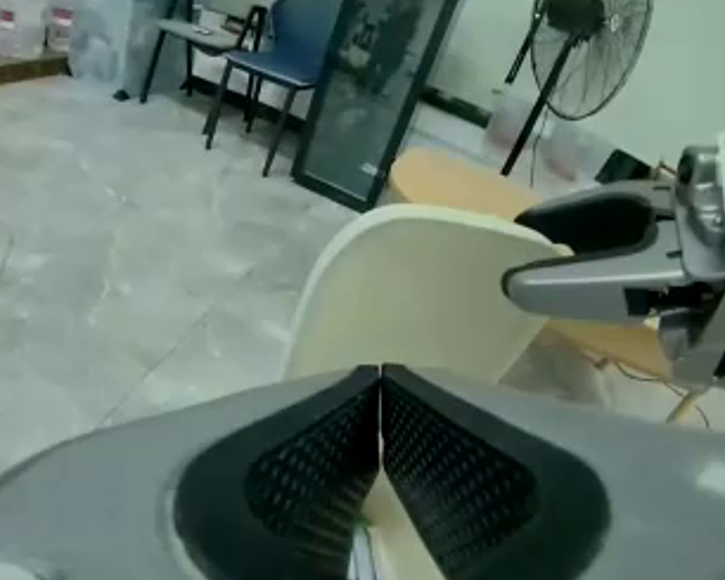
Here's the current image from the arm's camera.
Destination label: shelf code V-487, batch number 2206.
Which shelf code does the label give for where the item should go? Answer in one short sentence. The label gives shelf code V-487.
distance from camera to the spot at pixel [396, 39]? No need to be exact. 1.00 meters.
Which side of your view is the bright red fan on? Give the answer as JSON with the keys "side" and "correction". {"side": "right", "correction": "The fan is black or dark, not bright red."}
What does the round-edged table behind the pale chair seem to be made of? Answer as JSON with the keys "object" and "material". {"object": "table", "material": "wood or a wood-look material"}
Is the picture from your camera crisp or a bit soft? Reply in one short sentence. The picture is a bit soft, with fine details looking blurry.
